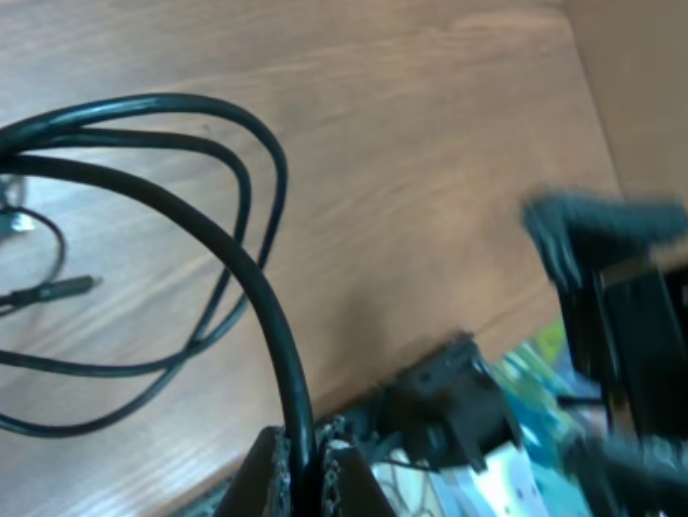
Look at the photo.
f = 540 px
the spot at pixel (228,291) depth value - 20.6 in
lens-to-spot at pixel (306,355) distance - 22.1 in
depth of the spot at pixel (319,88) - 23.4 in
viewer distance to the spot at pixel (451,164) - 27.1 in
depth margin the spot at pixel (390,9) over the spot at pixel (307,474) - 22.6 in
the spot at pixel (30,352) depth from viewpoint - 16.8 in
